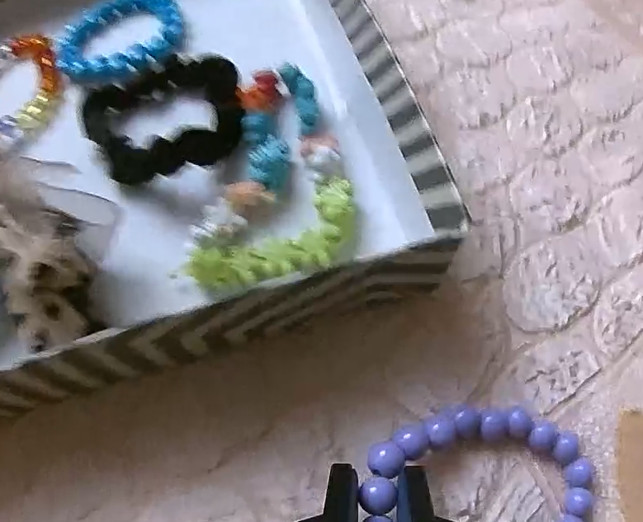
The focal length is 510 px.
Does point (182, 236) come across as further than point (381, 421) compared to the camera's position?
Yes

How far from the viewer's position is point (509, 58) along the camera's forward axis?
0.212 m

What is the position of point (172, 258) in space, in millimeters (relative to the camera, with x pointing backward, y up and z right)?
(-154, 2, -46)

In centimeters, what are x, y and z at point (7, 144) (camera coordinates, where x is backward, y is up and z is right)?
(-17.9, 5.4, -13.0)

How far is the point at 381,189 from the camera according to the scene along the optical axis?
166 millimetres

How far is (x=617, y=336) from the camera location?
0.485 feet

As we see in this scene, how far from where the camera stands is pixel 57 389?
4.78 inches

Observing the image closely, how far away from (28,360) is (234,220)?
7.5cm

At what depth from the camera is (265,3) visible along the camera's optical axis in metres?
0.218

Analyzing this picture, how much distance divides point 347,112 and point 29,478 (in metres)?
0.161

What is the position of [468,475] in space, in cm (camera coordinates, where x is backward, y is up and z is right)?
(-12.7, -5.8, 4.0)

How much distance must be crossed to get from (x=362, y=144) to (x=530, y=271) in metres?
0.071

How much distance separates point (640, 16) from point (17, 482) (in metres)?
0.387

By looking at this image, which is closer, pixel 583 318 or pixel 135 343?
pixel 135 343

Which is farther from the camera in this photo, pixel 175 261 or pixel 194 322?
pixel 175 261

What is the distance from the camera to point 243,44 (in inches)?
7.97

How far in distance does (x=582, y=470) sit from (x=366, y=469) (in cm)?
6.4

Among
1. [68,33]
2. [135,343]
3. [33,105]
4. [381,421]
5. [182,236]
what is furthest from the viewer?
[68,33]

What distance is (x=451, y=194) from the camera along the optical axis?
0.126m

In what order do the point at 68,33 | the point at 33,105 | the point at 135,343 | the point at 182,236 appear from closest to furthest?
1. the point at 135,343
2. the point at 182,236
3. the point at 33,105
4. the point at 68,33

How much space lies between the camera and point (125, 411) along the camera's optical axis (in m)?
0.133

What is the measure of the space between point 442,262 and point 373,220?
0.037 metres

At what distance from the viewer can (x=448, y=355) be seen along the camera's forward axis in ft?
0.470
